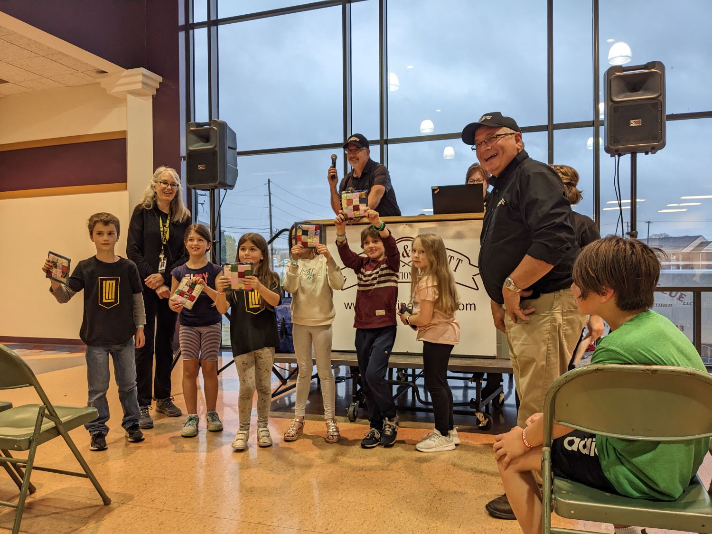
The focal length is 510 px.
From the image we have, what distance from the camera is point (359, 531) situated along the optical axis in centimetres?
204

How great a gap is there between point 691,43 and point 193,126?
5.45 metres

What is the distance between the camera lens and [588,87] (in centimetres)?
582

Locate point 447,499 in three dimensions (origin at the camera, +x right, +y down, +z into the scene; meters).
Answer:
(0.42, 1.07, 2.35)

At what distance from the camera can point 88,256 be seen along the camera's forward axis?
283 inches

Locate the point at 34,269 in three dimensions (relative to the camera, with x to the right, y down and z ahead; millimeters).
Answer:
(-4809, 36, 7637)

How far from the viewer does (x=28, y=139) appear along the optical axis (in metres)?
7.73

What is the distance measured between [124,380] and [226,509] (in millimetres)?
1259

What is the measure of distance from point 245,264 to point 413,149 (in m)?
4.03

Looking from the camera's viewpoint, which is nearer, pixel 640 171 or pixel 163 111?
pixel 640 171

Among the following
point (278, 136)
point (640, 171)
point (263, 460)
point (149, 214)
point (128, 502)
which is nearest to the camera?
point (128, 502)

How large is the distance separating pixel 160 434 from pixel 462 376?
3.21 m

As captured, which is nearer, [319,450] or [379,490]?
[379,490]

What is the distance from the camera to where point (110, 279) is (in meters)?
3.09

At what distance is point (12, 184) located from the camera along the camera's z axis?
311 inches

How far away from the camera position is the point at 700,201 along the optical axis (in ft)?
18.4

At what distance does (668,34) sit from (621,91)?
10.1 ft

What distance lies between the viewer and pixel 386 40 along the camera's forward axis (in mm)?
6586

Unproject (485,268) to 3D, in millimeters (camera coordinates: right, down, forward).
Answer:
(575, 6, 2268)

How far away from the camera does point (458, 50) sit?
20.9ft

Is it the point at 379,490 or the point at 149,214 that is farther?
the point at 149,214

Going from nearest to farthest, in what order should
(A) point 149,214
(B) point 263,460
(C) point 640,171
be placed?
(B) point 263,460
(A) point 149,214
(C) point 640,171

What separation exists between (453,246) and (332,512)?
2.10 meters
